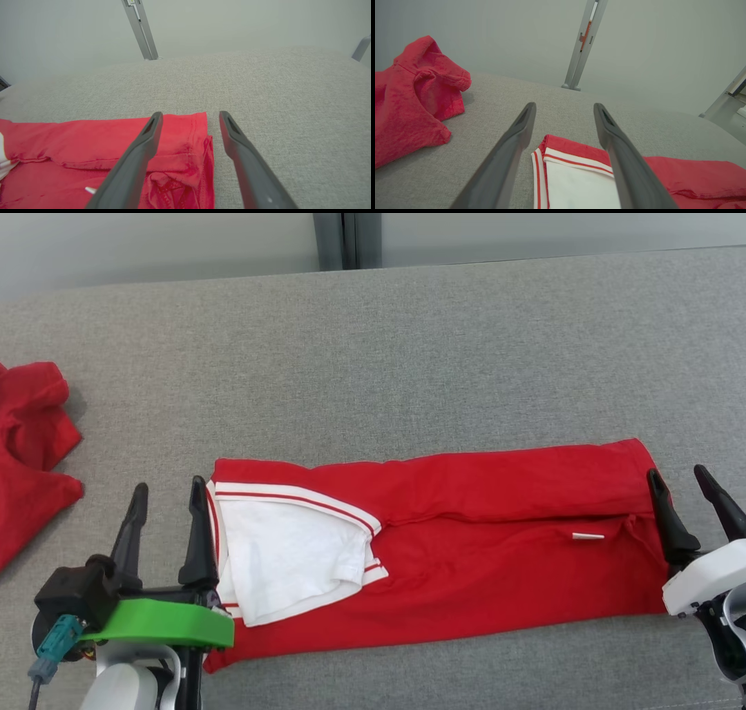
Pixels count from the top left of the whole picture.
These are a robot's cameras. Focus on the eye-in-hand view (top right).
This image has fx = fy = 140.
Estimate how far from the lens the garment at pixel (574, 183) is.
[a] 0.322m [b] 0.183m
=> b
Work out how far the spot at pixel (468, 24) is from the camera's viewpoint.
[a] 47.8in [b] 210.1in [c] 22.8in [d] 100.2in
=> c
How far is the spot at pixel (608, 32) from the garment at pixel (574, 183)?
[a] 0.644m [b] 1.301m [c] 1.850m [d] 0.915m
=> a
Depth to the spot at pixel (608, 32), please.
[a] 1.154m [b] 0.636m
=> b
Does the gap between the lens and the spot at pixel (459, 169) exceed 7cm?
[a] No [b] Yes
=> b
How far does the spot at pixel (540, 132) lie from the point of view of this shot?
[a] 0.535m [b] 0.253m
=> b
